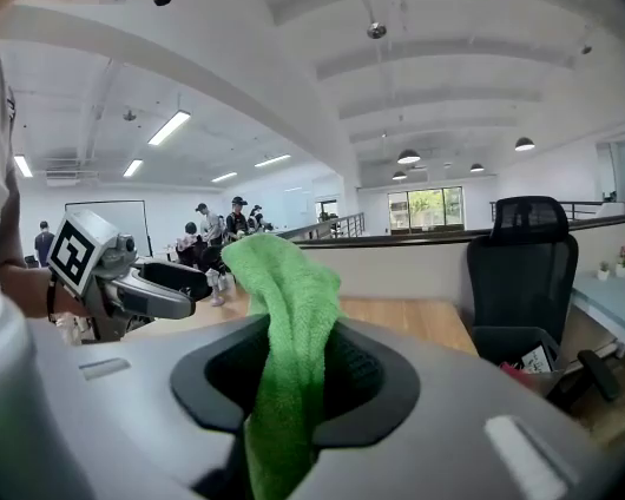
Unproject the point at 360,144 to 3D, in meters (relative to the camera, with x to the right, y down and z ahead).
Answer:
(1.619, -3.432, 5.183)

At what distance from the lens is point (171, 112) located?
94.04 inches

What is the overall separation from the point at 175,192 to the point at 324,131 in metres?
5.66

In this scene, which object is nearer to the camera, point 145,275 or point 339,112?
point 145,275

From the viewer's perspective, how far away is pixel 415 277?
0.73 metres

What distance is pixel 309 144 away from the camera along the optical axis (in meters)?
2.35

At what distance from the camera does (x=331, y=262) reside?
34.05 inches

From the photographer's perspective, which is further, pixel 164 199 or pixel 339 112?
pixel 164 199

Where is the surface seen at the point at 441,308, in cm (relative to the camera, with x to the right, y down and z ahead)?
(51.7, 24.2, 62.7)

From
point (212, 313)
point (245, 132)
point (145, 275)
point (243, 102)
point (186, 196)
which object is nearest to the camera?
point (145, 275)

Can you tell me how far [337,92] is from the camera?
2929 millimetres

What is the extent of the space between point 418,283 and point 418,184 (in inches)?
267.65

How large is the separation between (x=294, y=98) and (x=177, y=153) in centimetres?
468.9

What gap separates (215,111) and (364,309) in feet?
14.71

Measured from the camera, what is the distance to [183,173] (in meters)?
5.26

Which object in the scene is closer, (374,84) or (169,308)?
(169,308)

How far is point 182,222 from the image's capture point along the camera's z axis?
216.59 inches

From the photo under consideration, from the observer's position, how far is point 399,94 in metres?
2.98

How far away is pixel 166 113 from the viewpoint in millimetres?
2365

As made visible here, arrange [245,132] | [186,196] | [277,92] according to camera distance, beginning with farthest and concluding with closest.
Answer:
[186,196] > [245,132] > [277,92]

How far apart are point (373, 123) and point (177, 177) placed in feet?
22.05

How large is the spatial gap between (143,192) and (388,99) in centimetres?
757.2

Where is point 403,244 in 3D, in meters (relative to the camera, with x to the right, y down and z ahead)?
(0.394, -0.018, 0.728)
